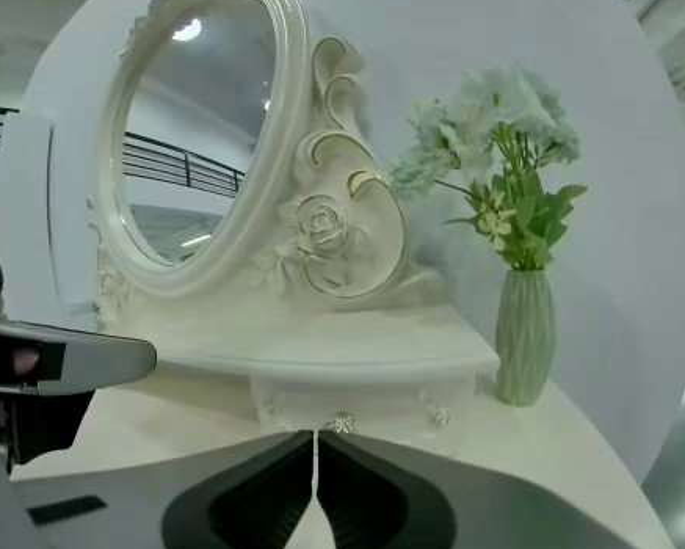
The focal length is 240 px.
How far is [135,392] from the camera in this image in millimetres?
270

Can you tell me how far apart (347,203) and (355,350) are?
165mm

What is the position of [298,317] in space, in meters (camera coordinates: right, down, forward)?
(-0.053, 0.052, 0.277)

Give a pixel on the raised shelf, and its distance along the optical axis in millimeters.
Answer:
[326,350], 151 millimeters

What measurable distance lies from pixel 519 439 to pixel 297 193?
1.064 ft

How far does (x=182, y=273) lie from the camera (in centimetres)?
30.4

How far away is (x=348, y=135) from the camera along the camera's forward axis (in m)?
0.239

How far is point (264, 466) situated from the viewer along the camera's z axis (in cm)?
6.1

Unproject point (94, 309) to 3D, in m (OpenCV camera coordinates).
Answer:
(-0.629, 0.068, 0.411)

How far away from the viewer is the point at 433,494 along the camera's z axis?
0.043 meters

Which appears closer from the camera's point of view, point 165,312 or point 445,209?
point 445,209

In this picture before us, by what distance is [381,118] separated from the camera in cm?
25.6

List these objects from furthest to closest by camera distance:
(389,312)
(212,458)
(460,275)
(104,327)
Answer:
(104,327)
(460,275)
(389,312)
(212,458)

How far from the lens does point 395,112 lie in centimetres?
25.4

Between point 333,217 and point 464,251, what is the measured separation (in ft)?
0.548

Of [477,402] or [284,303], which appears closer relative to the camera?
[477,402]

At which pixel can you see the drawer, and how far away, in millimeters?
[350, 407], 142 millimeters

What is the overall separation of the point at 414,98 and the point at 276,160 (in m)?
0.177

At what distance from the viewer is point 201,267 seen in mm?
294
